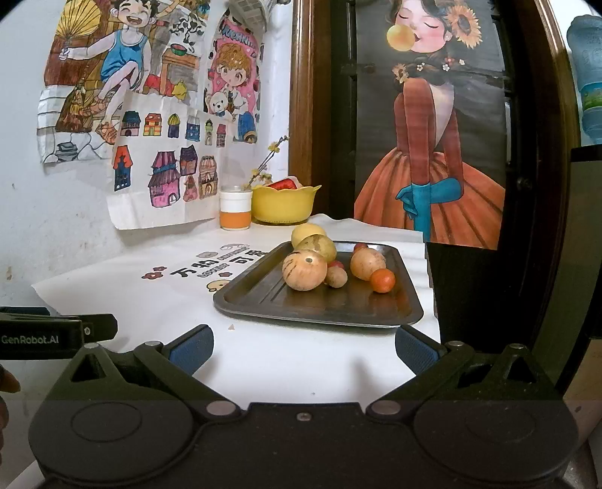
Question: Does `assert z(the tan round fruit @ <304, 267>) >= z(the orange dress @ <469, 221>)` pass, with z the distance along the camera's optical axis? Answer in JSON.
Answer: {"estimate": "no"}

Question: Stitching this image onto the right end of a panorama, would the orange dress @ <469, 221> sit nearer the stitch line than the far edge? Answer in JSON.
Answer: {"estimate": "no"}

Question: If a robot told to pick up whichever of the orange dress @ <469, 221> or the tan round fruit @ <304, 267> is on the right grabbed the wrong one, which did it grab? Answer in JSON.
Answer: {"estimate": "the tan round fruit"}

